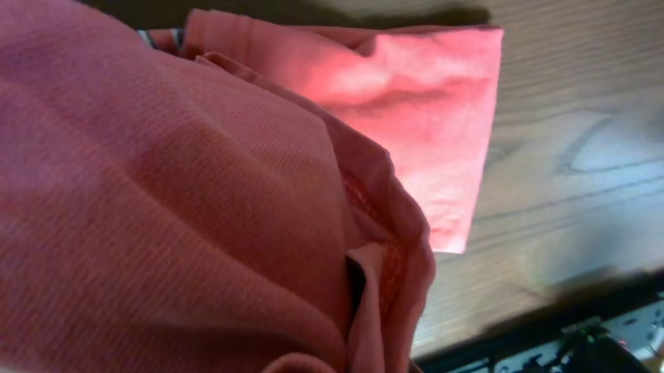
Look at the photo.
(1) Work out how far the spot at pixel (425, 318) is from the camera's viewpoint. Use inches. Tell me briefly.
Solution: I'd say 12.1 inches.
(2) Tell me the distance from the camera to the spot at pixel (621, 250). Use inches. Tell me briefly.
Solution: 13.3 inches or so.
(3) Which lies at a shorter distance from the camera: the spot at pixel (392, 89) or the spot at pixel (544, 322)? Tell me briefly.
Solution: The spot at pixel (392, 89) is nearer the lens.
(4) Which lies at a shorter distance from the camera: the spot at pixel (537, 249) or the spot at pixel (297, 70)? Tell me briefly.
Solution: The spot at pixel (297, 70).
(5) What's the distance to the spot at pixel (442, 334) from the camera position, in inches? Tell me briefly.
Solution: Close to 12.7 inches.
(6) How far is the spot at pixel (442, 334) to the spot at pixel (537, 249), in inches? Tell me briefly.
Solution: Best guess: 4.7 inches.
